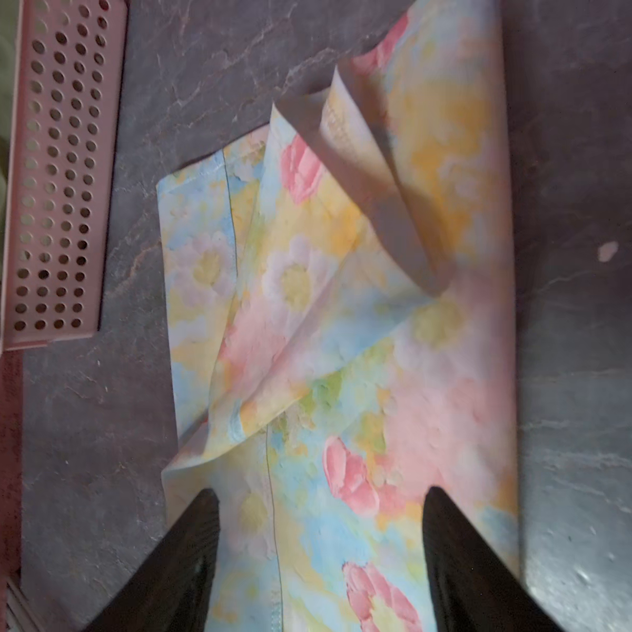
Would a gripper entering from the right border of the photo reach the pink perforated basket at (56,164) sooner than one entering from the left border?
no
In a horizontally flipped print of this photo, which half, left or right, should you tell a friend to check for the part of the pink perforated basket at (56,164)?
right
